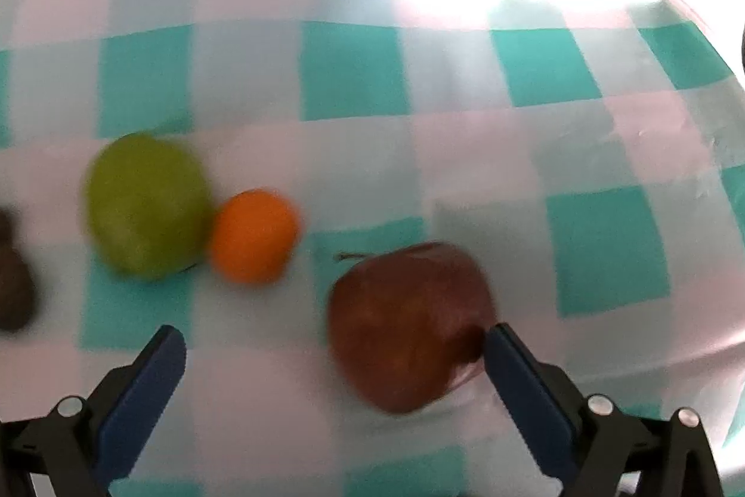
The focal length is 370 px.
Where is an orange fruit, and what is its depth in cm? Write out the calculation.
Pixel: (254, 236)
Edges: (232, 282), (273, 191)
Size in the image = sqrt((273 - 232)^2 + (282 - 191)^2) = 100 px
True size: about 3.8 cm
Depth = focal length * true size / size in the image = 370 * 3.8 / 100 = 14.1 cm
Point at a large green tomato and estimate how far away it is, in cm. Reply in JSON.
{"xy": [149, 204], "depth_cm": 12.1}
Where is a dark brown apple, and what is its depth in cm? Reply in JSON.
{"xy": [411, 314], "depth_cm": 10.7}
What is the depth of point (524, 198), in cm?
14.1
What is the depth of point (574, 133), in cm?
14.3
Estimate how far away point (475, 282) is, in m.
0.113
